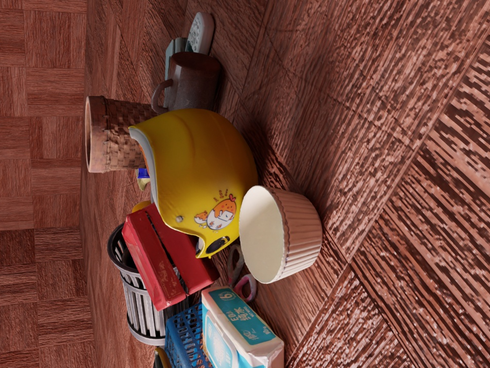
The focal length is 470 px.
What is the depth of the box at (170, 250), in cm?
75.8
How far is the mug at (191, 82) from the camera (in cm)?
81.1
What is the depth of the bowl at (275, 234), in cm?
56.1
